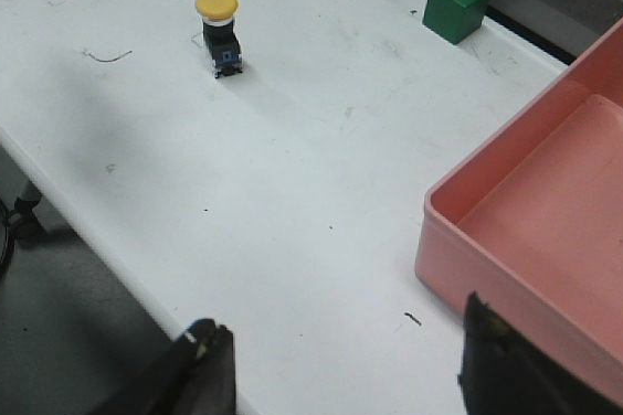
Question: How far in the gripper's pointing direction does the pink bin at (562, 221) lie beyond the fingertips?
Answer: 13.5 inches

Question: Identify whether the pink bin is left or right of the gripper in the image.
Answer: Right

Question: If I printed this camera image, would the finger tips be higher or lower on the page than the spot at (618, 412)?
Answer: Higher

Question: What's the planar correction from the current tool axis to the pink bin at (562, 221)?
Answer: Right: 7.6 inches / down: 4.3 inches

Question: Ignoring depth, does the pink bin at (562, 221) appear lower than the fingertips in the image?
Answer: No

